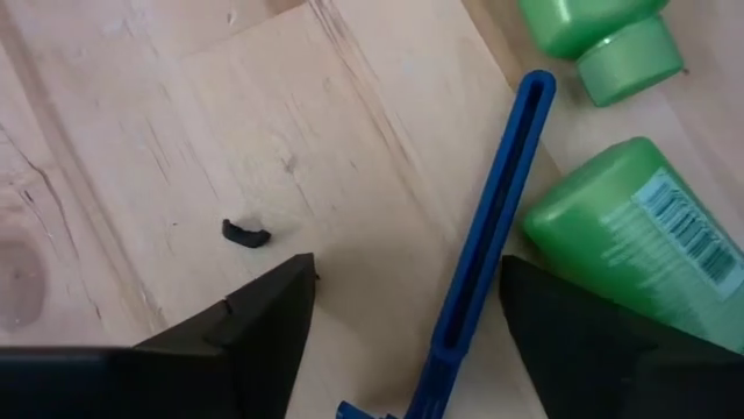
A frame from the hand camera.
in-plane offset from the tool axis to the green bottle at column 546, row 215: right: 28 mm, up: 27 mm
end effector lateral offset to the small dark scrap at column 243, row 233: left: 41 mm
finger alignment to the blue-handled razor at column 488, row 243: right: 16 mm, up: 19 mm
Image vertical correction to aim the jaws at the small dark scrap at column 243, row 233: up
